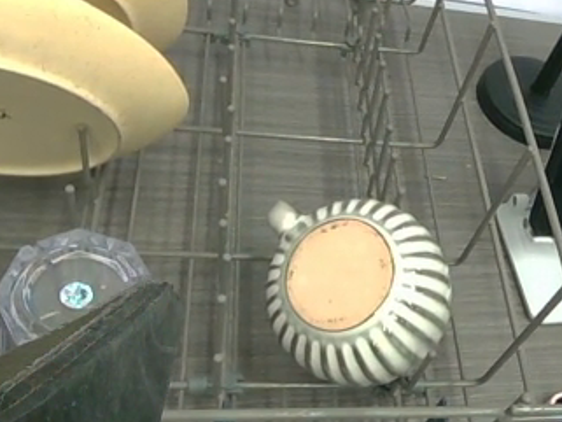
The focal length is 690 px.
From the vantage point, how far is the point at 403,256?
1.118ft

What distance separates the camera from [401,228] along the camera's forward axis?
0.353m

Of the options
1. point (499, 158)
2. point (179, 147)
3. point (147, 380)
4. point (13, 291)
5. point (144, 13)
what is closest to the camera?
point (147, 380)

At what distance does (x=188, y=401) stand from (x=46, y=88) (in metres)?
0.199

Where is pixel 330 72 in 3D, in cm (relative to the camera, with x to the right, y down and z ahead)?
(4.5, -12.4, 62.0)

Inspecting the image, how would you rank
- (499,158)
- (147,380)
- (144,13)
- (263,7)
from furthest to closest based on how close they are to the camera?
1. (263,7)
2. (499,158)
3. (144,13)
4. (147,380)

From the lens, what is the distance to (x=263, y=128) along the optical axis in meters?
0.568

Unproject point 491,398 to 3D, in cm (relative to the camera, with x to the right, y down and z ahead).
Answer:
(14.2, 12.8, 45.0)

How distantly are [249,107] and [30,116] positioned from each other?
223 millimetres

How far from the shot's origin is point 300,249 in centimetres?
36.0

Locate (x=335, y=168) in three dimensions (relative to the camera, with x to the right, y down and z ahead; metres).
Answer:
(0.045, -0.034, 0.553)

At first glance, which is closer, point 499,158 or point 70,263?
point 70,263

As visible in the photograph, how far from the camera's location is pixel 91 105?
36.7cm

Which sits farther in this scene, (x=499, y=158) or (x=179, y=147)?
(x=499, y=158)

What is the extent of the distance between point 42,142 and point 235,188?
5.97 inches

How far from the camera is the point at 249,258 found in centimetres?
48.4

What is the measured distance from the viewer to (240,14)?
0.645 meters

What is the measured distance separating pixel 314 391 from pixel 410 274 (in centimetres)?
13.9

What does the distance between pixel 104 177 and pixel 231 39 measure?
6.86 inches

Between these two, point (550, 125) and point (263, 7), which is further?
point (263, 7)

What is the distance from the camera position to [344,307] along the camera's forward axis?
1.112ft

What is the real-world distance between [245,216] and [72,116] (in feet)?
0.543

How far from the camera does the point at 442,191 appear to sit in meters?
0.555
